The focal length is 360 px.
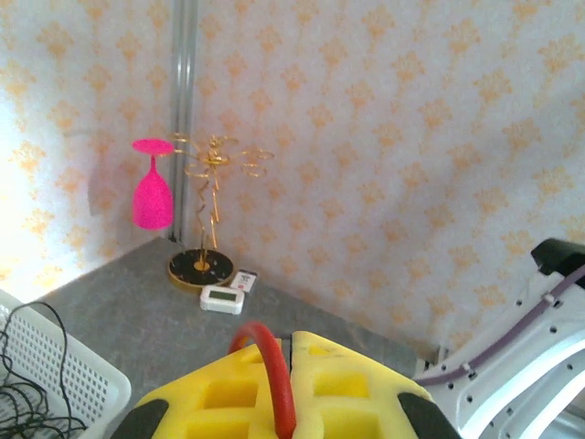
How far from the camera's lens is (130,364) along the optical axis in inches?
23.98

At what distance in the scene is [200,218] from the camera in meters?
0.972

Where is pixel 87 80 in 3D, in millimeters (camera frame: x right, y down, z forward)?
(-361, -252, 641)

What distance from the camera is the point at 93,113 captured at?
2.217ft

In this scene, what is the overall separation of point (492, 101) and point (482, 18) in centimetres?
13.0

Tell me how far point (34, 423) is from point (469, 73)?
84.2cm

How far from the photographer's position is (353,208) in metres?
0.770

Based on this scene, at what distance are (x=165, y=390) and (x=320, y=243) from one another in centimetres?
77.6

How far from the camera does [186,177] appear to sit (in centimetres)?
93.3

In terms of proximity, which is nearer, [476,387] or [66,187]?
[476,387]

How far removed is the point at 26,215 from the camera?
2.072 ft

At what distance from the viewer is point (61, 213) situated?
0.691 m

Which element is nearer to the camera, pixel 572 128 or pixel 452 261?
pixel 572 128

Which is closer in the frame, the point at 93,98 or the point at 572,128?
the point at 572,128

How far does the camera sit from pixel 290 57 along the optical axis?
71.7 cm

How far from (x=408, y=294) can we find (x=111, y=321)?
0.606 metres

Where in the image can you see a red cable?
(274, 384)

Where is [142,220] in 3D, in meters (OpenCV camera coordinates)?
(-0.296, 0.001, 0.728)
